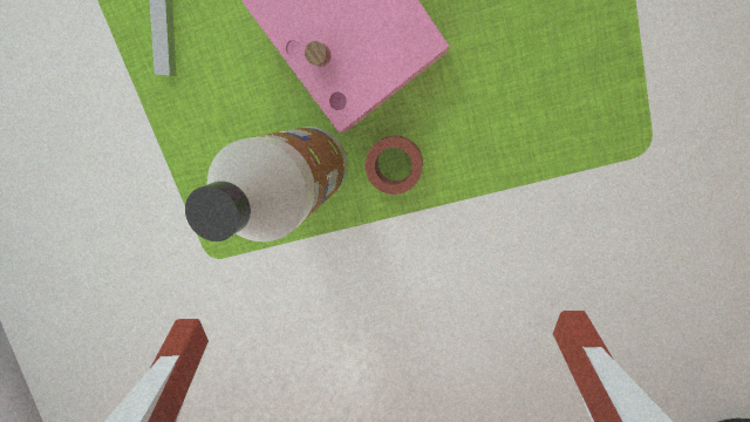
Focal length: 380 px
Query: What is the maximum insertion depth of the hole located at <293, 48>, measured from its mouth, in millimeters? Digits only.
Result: 3
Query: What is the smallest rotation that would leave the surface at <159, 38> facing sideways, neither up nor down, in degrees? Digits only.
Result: 90
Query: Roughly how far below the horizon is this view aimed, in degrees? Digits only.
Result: 72
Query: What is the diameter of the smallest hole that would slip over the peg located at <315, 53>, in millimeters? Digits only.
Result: 17
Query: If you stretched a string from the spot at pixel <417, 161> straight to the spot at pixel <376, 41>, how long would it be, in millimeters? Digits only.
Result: 98
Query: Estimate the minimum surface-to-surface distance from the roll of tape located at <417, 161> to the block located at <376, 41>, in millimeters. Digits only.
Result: 24
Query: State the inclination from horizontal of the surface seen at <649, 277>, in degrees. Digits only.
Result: 0
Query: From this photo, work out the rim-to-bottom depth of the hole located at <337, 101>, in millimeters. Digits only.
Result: 10
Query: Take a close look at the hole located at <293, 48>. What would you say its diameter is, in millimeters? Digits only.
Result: 12
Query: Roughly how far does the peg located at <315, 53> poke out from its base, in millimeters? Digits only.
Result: 14
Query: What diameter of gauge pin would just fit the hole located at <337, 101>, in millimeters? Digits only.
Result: 14
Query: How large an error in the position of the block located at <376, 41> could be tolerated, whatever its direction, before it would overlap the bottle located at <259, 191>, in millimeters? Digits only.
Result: 13
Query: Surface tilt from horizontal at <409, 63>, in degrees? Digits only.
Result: 0
